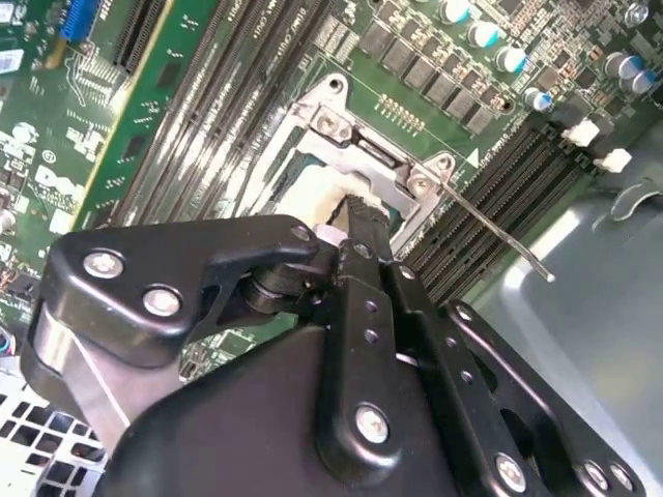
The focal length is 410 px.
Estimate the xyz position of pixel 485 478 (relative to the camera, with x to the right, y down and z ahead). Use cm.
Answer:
(2.4, 3.6, 6.2)

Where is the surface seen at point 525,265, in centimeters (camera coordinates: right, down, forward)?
(9.5, 0.9, 19.7)

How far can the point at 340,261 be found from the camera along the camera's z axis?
11.5 cm

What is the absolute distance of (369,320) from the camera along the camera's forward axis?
87 mm

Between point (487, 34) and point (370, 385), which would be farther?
point (487, 34)

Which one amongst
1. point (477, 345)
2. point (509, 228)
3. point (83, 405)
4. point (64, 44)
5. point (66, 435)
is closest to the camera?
point (83, 405)

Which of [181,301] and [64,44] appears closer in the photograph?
[181,301]

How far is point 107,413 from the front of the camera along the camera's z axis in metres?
0.06

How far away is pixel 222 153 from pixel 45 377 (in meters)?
0.11

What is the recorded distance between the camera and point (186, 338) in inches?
2.74

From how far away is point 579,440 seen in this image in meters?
0.09

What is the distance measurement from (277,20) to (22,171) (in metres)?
0.12

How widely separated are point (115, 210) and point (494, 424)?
16.0 centimetres

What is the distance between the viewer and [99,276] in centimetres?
6.6

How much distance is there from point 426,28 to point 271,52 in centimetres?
5.7

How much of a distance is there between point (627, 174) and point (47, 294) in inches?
7.99

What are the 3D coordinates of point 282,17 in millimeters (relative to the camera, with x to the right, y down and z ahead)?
(-17, -81, 143)

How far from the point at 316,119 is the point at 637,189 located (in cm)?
13.0

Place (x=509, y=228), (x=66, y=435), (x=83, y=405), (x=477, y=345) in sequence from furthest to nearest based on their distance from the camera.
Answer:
(x=66, y=435) → (x=509, y=228) → (x=477, y=345) → (x=83, y=405)

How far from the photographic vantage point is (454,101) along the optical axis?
0.15 meters

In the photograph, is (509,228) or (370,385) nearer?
(370,385)

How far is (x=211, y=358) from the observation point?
226mm

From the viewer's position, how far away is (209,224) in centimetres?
9.6
